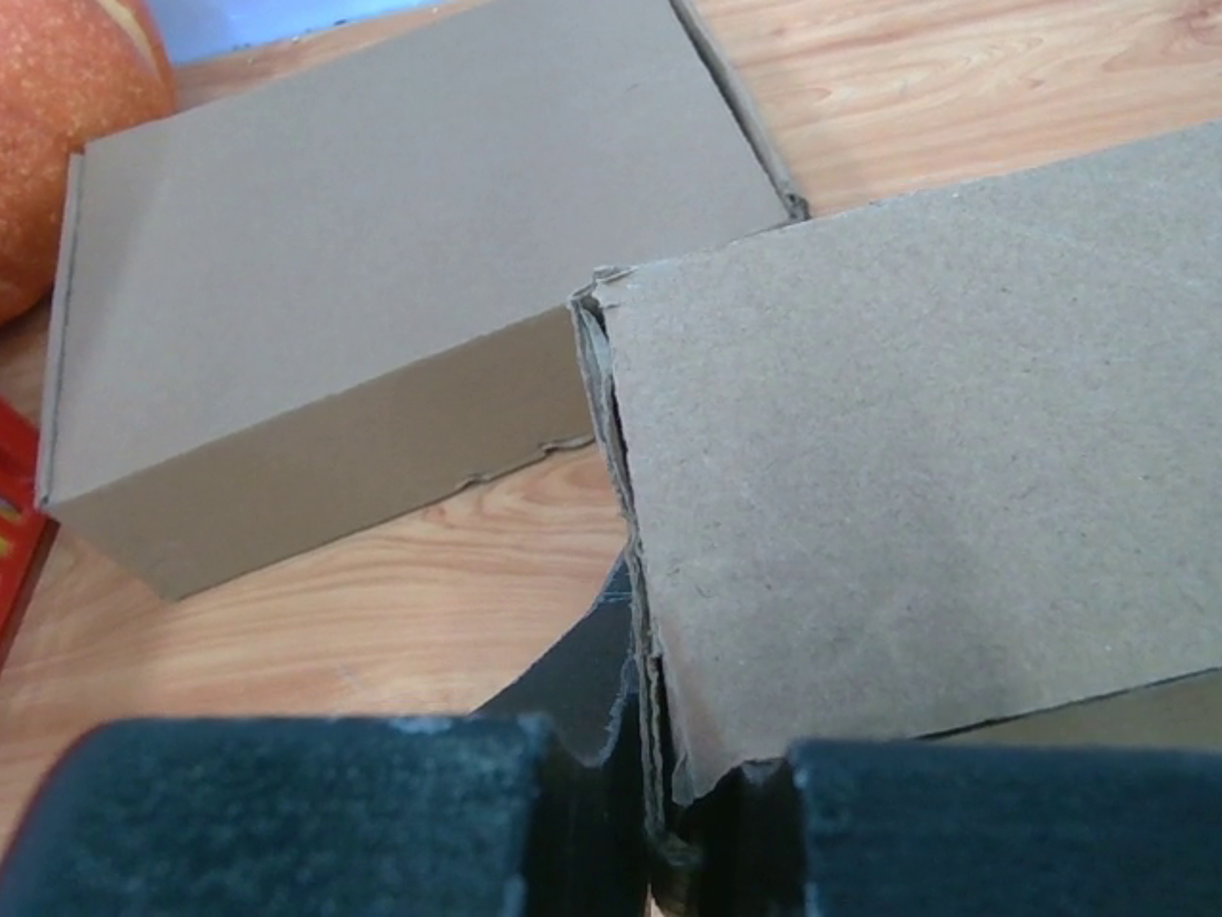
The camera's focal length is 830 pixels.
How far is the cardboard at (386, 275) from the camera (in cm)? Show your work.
Real size ≈ 26.0 cm
Edges: (45, 404), (762, 134)
Apparent size = √((762 - 45)² + (404 - 134)²) = 766 px
Depth = focal length × real size / apparent size = 830 × 26.0 / 766 = 28.2 cm
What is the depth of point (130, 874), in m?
0.030
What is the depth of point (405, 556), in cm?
29.6
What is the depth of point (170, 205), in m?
0.317
